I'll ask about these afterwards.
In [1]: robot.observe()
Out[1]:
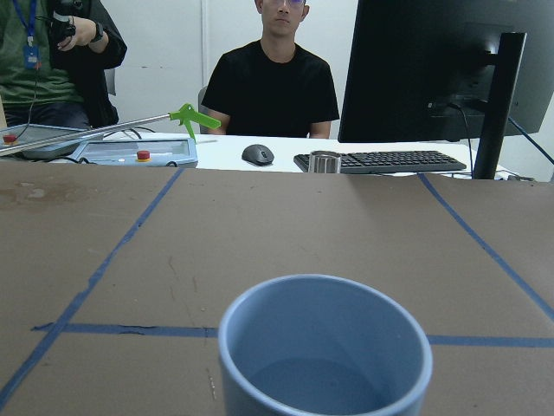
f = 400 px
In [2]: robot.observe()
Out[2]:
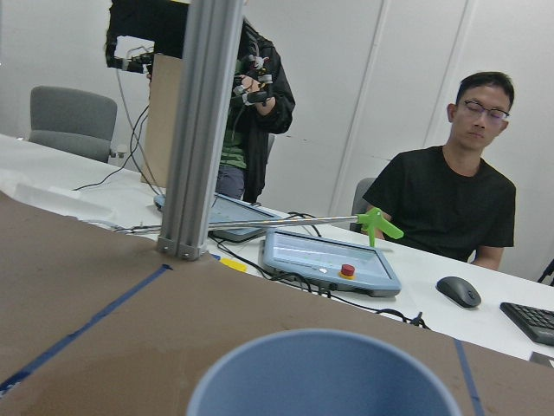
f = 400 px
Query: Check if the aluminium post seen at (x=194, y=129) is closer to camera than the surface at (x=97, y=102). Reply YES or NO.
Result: YES
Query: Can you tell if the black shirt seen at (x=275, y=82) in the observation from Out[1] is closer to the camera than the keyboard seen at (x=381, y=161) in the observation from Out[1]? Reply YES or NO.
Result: NO
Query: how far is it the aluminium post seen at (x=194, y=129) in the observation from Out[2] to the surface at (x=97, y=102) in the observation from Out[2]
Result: Just about 202.1 cm.
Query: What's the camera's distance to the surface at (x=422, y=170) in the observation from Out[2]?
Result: Its depth is about 140.8 cm.
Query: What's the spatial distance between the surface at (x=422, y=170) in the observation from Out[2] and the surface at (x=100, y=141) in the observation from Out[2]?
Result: I get 178.4 cm.
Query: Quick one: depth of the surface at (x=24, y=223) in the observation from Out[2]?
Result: Estimated at 58.3 cm.
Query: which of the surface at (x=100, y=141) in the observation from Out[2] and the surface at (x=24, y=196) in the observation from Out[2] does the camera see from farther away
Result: The surface at (x=100, y=141) in the observation from Out[2] lies farther out.
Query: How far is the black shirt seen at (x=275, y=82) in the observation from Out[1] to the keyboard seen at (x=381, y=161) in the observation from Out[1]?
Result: Roughly 63.8 cm.
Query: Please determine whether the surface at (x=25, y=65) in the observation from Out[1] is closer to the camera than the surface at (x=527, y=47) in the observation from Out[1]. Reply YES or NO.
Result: NO
